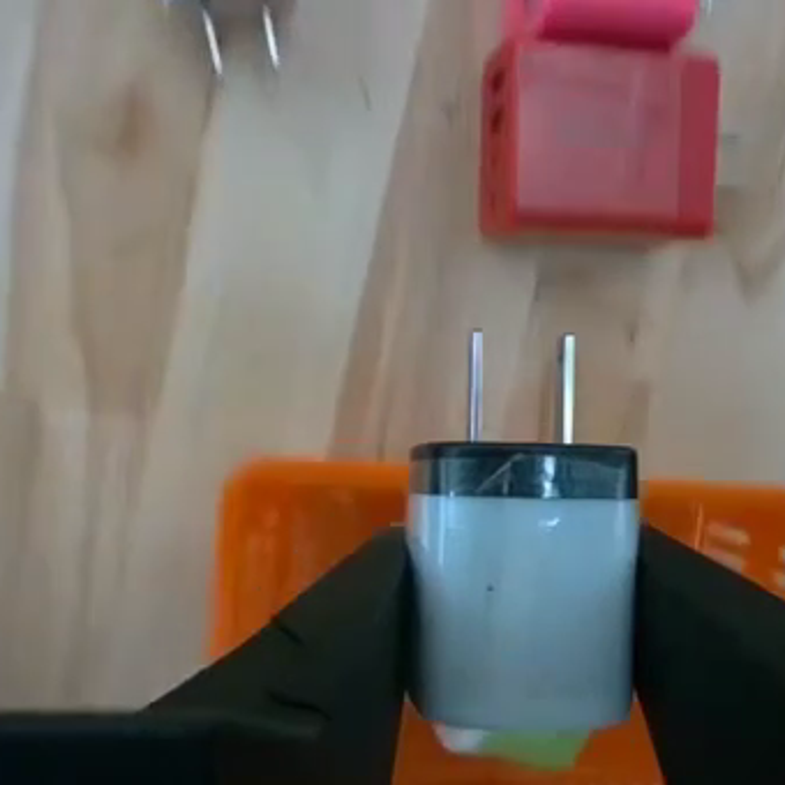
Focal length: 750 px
- Should the red plug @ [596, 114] be slid right or left to be centred horizontally, assuming the camera doesn't move?
- left
- With the gripper fingers opening to 8 cm, is the red plug narrow enough to fit between them?
- yes
